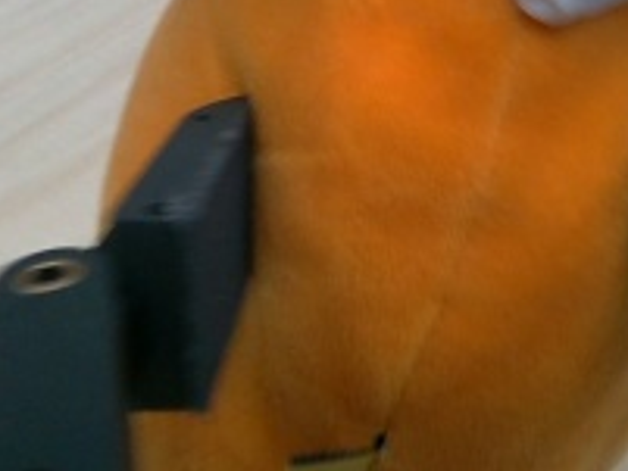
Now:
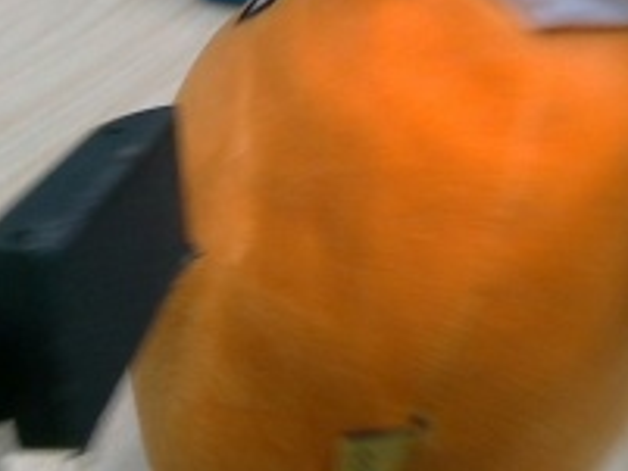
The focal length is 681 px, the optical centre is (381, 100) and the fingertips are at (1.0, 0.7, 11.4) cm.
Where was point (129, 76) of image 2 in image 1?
[133, 38]
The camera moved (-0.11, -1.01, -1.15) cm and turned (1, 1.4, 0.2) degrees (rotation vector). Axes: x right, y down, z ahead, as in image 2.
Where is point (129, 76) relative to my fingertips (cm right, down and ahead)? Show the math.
In image 1: (133, 38)
Lens distortion: small
Without the rotation = (133, 38) rotated by (-1, -1.4, -0.2) degrees = (114, 50)
Parallax in y = 50 - 76 = -26 px
Pixels from centre = 50 - 100 = -50 px
Depth = (focal length * move down - pixels from centre * move ahead) / parallax = (681 * (-1.01) - (-50) * (-1.15)) / (-26) = (-687.81 - 57.5) / (-26) = -745.31 / (-26) = 28.7 cm
Right of the camera = (x - centre x) * depth / focal length = (129 - 381) * 28.7 / 681 = -10.6 cm
Down from the camera = (y - centre y) * depth / focal length = (76 - 100) * 28.7 / 681 = -1.0 cm
Offset = (right, down, depth) - fingertips = (-10.6, -1.0, 28.7) - (1.0, 0.7, 11.4) = (-11.6, -1.7, 17.3) cm
Between the fingers? no
